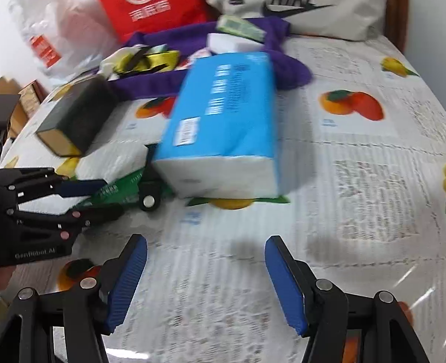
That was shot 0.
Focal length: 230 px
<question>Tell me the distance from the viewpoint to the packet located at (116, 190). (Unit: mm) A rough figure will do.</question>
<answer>212</answer>
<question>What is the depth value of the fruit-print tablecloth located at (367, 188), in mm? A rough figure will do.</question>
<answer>170</answer>
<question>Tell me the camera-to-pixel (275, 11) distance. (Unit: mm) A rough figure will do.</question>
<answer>325</answer>
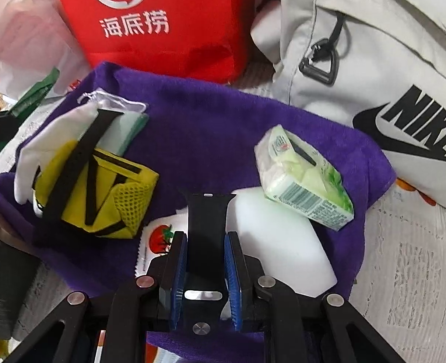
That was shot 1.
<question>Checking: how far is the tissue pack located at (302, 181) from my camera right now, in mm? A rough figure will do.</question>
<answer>119</answer>
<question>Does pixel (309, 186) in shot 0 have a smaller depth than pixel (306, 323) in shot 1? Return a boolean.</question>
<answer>false</answer>
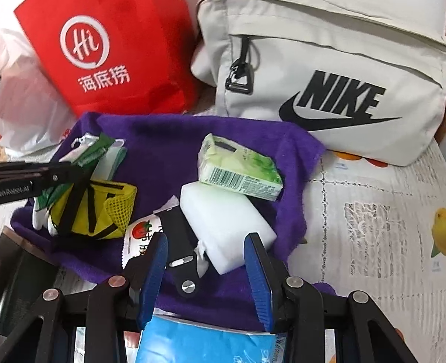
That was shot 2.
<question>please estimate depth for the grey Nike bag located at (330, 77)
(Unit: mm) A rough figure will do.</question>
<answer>188</answer>
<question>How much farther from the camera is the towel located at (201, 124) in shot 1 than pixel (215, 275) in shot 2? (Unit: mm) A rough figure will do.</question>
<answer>40</answer>
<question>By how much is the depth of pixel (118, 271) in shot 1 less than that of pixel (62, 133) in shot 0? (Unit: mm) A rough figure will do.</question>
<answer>80</answer>
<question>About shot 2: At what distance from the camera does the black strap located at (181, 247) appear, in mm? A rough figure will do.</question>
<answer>189</answer>
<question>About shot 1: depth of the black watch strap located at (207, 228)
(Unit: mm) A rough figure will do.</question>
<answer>128</answer>
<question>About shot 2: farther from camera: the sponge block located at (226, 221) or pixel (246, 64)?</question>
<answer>pixel (246, 64)</answer>
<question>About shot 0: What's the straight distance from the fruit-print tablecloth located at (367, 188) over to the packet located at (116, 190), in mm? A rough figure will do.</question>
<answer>238</answer>
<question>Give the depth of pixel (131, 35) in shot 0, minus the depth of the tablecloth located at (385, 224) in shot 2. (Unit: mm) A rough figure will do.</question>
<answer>245</answer>
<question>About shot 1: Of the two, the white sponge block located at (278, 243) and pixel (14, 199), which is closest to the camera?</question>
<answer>white sponge block located at (278, 243)</answer>
